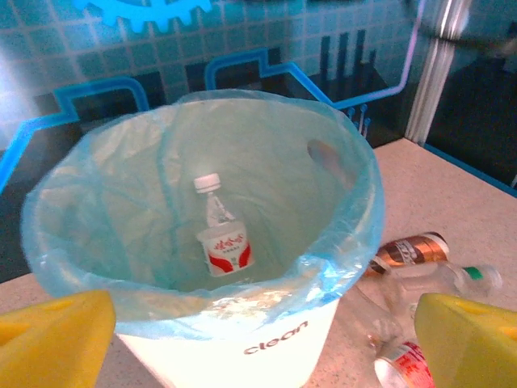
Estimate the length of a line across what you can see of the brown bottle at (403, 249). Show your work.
Actual span ≈ 4.2 cm
Edges: (401, 239), (407, 265)
Span in pixels = √((407 - 401)² + (265 - 239)²) = 27 px
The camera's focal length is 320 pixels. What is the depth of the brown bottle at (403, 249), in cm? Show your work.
Distance = focal length · actual span / span in pixels = 320 · 4.2 / 27 = 49.8 cm
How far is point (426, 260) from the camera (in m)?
0.477
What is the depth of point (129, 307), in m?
0.155
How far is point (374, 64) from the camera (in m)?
0.669
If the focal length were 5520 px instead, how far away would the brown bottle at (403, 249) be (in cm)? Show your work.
Distance = focal length · actual span / span in pixels = 5520 · 4.2 / 27 = 858.7 cm
